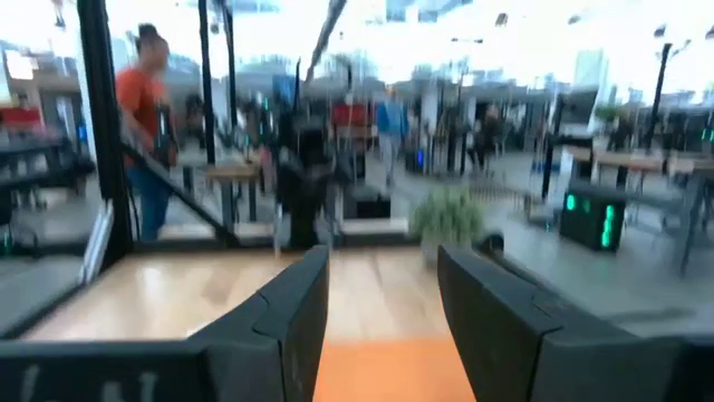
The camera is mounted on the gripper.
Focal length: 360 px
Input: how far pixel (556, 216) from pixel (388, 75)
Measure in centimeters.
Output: About 253.0 centimeters apart.
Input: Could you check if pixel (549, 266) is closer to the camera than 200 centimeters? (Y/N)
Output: N
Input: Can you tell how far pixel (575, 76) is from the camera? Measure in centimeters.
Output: Depth: 422.4 centimeters.
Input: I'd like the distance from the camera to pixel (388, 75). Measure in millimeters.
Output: The depth is 4435 millimeters.
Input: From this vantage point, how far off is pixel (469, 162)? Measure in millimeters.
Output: About 4756 millimeters from the camera.
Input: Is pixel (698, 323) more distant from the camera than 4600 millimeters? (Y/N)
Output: N
